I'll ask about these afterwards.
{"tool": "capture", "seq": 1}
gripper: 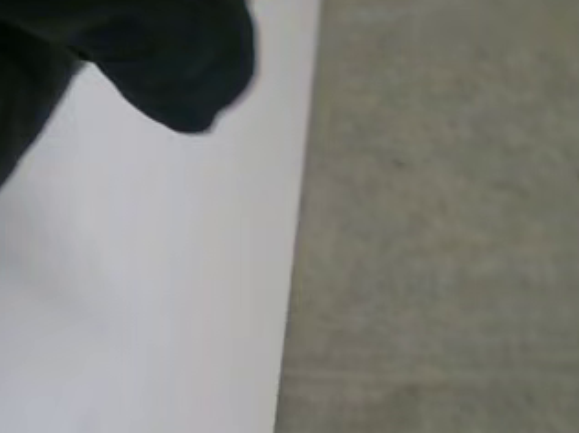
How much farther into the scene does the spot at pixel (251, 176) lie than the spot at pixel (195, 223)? 111 millimetres
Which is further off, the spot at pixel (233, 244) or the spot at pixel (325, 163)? the spot at pixel (325, 163)
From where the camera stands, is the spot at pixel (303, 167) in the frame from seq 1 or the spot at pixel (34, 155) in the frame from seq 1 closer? the spot at pixel (34, 155) in the frame from seq 1
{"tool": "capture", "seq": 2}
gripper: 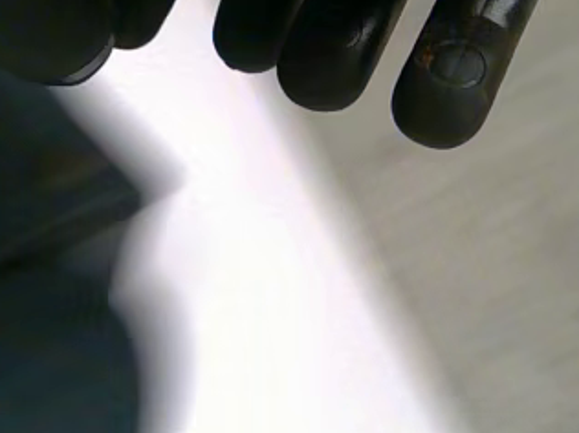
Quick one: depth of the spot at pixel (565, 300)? 582 millimetres
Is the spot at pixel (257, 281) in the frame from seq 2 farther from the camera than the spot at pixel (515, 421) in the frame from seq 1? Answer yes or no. no
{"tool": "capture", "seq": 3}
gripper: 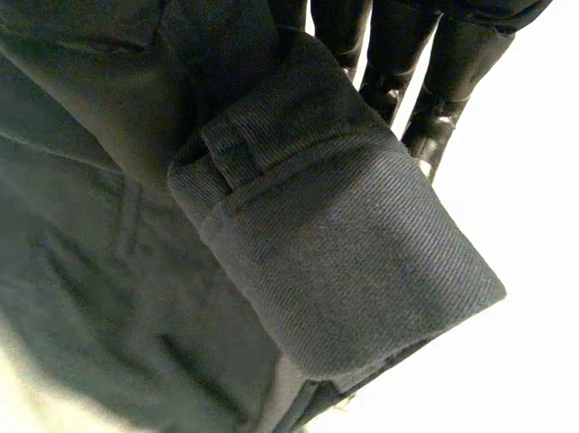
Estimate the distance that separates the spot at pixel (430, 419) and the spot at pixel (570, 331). 245 millimetres
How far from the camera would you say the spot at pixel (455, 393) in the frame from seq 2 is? 631 millimetres
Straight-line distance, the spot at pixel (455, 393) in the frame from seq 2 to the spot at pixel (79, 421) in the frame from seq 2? 404 millimetres
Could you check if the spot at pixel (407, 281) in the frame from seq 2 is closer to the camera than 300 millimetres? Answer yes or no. no
